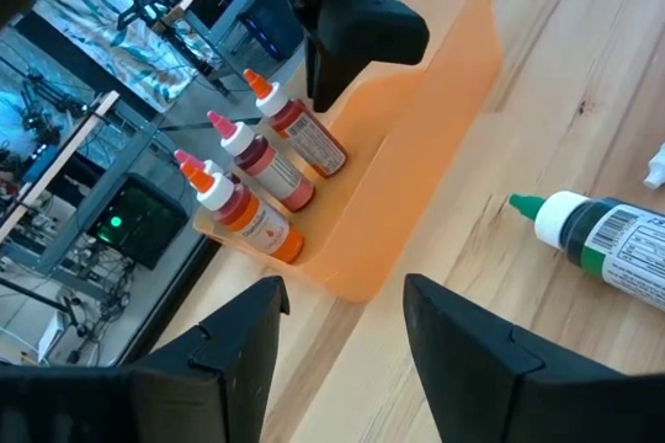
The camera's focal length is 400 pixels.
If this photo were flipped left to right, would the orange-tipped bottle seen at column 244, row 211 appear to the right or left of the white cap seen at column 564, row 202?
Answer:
Right.
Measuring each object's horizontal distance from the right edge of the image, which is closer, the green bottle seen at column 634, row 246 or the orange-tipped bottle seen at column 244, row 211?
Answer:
The green bottle.
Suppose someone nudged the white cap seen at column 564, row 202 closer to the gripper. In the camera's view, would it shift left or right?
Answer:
Left.
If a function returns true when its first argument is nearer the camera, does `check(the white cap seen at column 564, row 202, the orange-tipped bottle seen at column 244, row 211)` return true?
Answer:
Yes.
